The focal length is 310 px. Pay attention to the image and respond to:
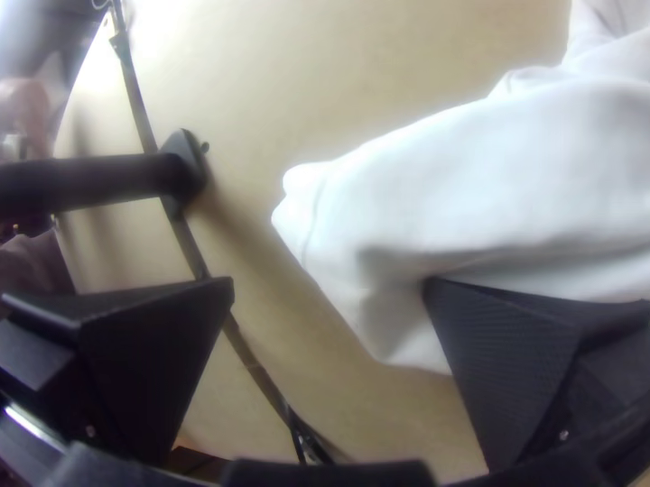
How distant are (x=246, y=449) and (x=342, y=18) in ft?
1.127

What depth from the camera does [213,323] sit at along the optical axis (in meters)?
0.097

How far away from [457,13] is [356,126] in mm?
69

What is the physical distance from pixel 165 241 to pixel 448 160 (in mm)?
203

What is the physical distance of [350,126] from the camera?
0.128 meters

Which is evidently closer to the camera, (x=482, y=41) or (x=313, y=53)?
(x=482, y=41)

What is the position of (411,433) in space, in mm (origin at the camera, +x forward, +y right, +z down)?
(156, 50, 116)

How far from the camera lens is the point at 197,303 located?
0.086 meters

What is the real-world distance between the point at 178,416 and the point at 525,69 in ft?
0.556

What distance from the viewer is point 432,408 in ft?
0.478

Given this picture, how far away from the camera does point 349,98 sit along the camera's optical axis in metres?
0.125

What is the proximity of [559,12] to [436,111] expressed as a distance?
7.7 cm

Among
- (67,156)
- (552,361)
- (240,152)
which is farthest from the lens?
(67,156)

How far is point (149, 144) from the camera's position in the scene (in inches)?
7.74

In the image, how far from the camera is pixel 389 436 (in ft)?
0.537

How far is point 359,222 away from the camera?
0.093 meters

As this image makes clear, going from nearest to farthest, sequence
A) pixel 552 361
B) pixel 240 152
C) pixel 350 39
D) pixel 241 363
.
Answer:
pixel 552 361
pixel 350 39
pixel 240 152
pixel 241 363

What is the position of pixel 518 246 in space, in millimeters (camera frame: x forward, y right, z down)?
(76, 55, 2)

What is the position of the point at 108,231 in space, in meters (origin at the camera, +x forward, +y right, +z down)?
(0.262, -0.221, -0.006)

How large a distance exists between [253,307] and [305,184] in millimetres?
103

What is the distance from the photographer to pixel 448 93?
4.19 inches

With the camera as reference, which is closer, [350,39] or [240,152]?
[350,39]

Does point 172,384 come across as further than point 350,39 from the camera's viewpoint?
No
